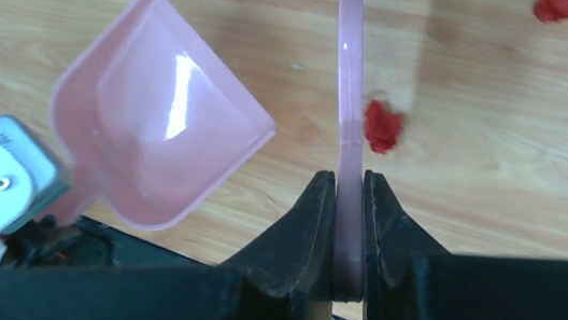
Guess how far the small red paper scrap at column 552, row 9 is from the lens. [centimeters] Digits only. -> 32.4
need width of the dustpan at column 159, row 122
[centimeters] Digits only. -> 16.2
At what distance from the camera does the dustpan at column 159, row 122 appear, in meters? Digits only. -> 0.336
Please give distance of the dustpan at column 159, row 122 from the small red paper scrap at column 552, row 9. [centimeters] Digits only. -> 29.3
